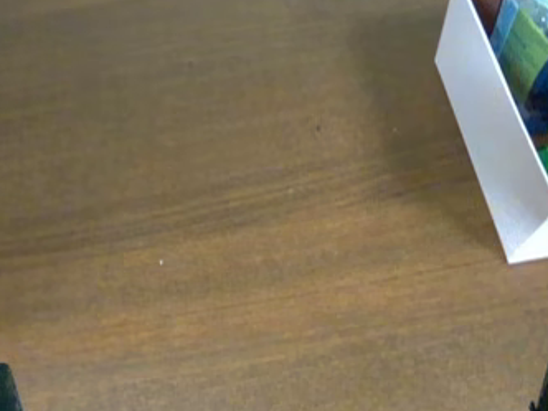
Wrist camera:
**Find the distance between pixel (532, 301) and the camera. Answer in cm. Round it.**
36 cm

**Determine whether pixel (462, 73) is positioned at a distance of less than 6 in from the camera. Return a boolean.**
False

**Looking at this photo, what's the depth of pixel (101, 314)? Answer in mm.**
382 mm

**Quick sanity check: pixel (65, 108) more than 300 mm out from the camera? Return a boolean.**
True

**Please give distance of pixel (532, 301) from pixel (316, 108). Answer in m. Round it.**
0.22 m

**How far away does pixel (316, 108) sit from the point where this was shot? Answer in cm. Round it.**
45 cm

